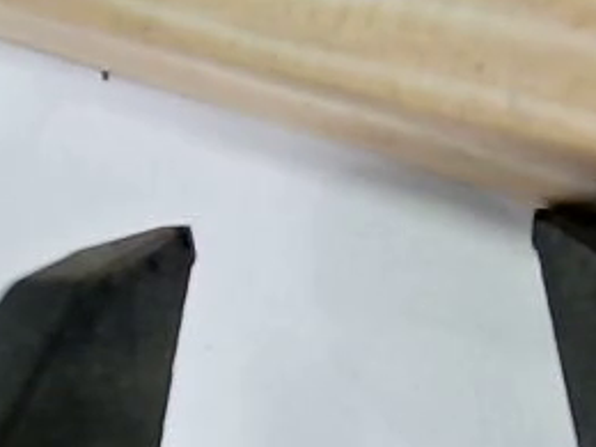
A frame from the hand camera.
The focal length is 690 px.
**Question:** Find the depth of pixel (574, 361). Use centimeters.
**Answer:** 7.8 cm, roughly.

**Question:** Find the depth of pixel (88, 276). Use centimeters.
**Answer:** 7.3 cm, roughly.

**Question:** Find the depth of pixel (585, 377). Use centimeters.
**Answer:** 7.6 cm, roughly.

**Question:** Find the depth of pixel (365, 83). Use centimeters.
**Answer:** 8.8 cm, roughly.

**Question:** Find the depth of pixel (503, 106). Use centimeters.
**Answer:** 7.7 cm, roughly.

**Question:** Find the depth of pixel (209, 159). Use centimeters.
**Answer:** 14.3 cm, roughly.

